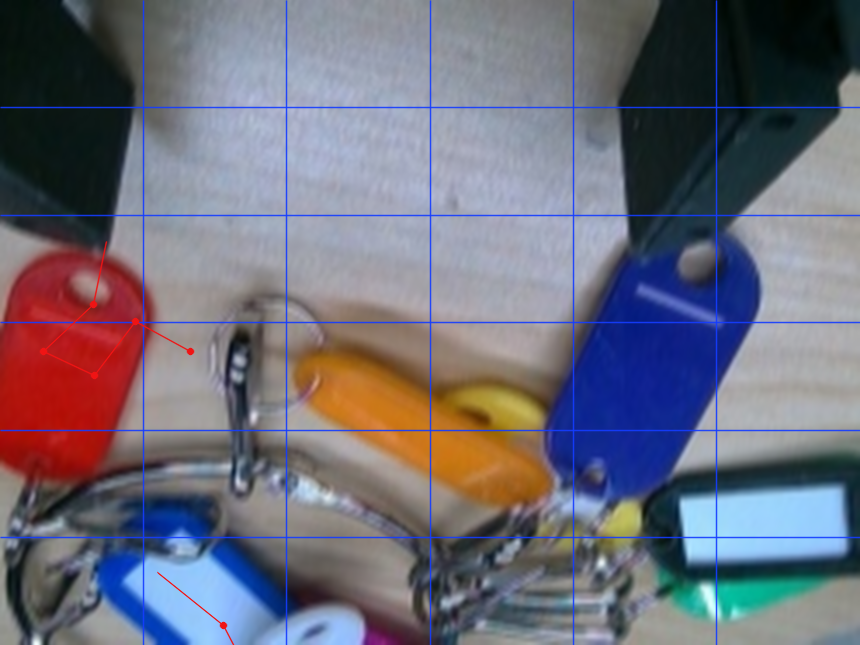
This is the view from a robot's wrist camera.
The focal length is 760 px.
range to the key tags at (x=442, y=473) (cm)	12.4
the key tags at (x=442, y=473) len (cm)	4.5
